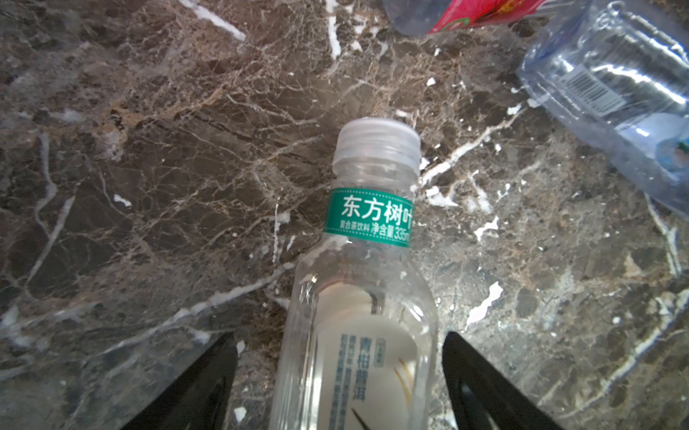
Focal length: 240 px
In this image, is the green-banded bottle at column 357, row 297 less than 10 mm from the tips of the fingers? No.
